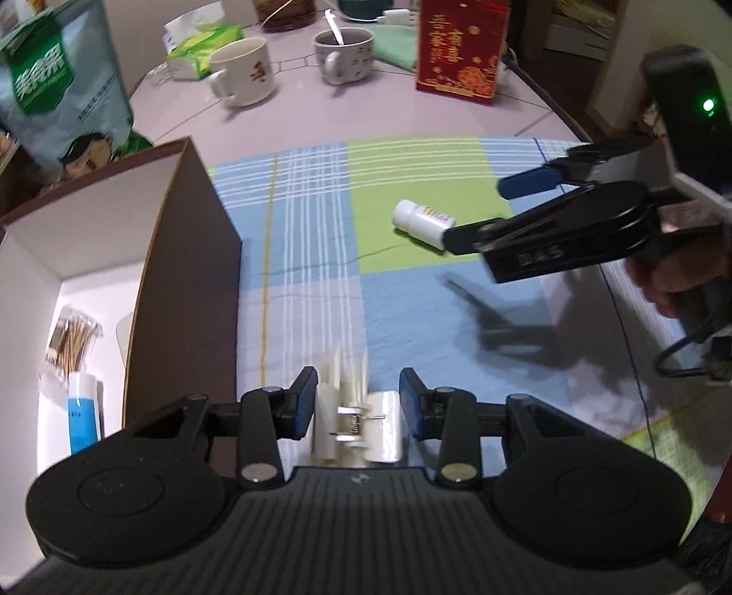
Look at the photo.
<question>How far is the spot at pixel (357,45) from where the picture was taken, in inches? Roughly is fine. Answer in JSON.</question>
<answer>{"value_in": 14}</answer>
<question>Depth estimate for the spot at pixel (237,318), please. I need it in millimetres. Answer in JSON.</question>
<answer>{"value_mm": 255}</answer>
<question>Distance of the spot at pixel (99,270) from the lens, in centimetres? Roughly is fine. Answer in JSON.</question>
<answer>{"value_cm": 28}</answer>
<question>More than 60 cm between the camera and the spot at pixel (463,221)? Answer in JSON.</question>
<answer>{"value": false}</answer>
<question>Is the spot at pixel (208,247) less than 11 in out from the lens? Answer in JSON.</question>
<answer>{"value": true}</answer>
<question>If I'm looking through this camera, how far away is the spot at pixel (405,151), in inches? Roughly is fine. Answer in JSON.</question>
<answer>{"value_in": 13}</answer>
